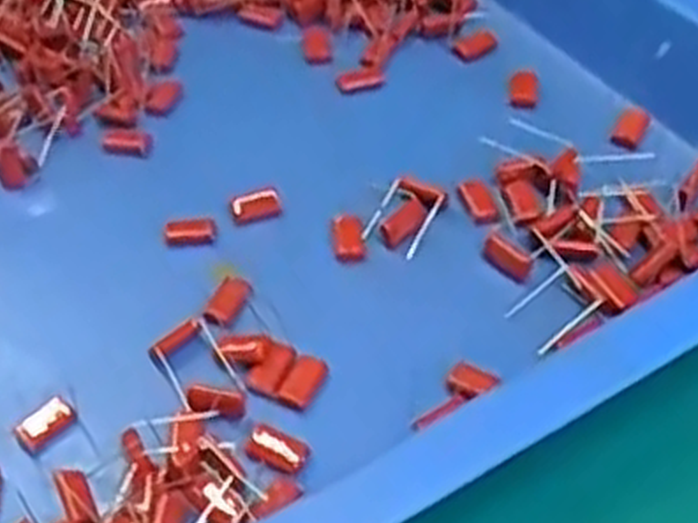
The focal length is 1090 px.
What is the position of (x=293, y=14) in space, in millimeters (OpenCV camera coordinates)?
(-21, -94, 413)

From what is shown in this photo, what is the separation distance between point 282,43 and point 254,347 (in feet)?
0.480

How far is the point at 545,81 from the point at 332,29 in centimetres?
8.3

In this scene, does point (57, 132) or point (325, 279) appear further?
point (57, 132)

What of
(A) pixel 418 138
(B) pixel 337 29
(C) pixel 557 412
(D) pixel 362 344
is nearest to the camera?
(C) pixel 557 412

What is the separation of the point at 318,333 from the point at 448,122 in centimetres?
9.9

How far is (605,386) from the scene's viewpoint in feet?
0.846

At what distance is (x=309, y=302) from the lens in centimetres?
31.9

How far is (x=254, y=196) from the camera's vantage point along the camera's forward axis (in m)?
0.337

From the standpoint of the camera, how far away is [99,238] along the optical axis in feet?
1.113

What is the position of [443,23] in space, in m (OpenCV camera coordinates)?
(0.035, -0.089, 0.406)

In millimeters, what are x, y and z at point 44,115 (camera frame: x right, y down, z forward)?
(-105, -50, 368)

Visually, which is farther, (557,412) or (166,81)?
(166,81)

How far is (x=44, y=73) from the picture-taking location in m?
0.384

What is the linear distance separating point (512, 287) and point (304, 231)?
65mm

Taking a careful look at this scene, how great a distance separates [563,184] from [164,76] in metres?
0.150

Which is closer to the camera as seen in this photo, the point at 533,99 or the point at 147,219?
the point at 147,219

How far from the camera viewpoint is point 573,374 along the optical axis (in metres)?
0.259

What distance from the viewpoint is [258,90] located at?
1.250 feet

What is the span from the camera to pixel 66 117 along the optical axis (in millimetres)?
371

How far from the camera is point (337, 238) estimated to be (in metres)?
0.330

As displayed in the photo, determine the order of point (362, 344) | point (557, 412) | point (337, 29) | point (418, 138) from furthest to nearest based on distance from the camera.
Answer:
1. point (337, 29)
2. point (418, 138)
3. point (362, 344)
4. point (557, 412)

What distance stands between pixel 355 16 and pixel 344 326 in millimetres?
146
